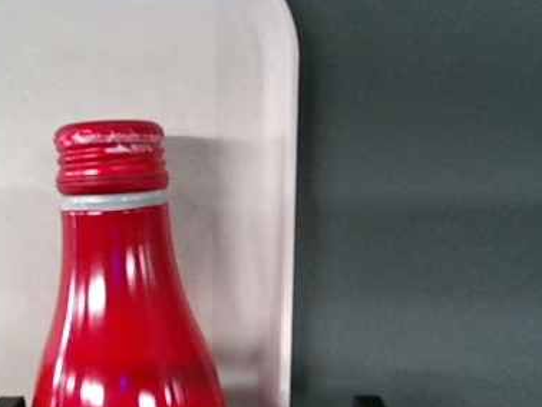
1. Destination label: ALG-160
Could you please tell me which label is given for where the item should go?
The destination label is ALG-160.
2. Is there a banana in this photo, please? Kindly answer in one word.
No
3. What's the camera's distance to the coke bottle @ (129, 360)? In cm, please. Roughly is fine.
13 cm
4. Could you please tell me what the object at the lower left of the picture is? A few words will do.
A shiny red bottle.
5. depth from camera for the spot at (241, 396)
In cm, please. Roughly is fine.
18 cm
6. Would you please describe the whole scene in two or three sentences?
A glossy red bottle with a red cap lies or stands against a pale, off-white tray with a rounded corner. To the right of the tray is a plain dark grey-green surface. Small dark shapes poke in at the bottom edge, probably the tips of the gripper.
